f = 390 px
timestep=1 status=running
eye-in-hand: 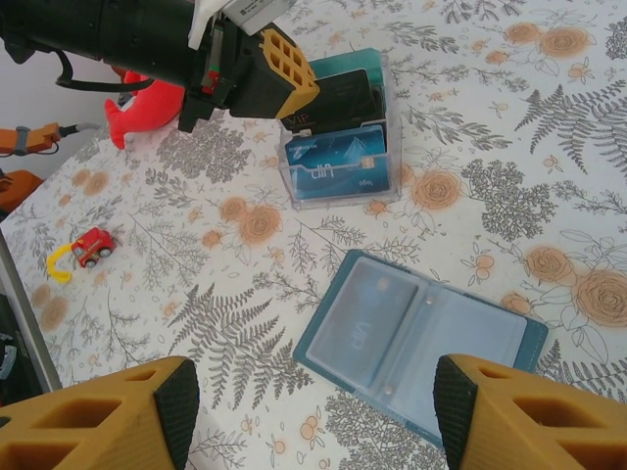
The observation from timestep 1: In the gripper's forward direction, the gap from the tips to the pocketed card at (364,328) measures 16.6 cm.
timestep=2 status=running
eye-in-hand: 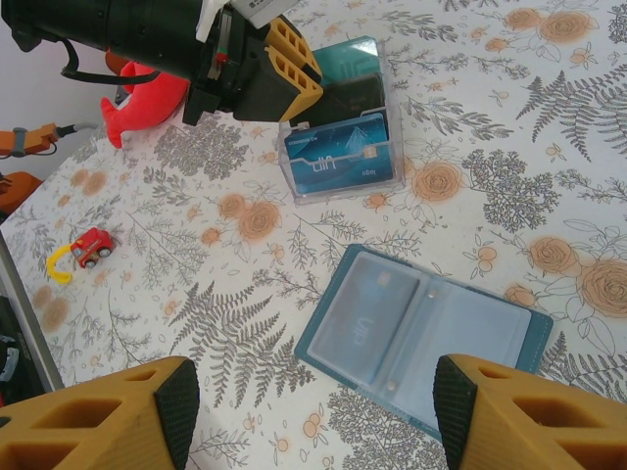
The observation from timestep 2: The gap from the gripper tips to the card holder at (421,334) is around 20.1 cm.
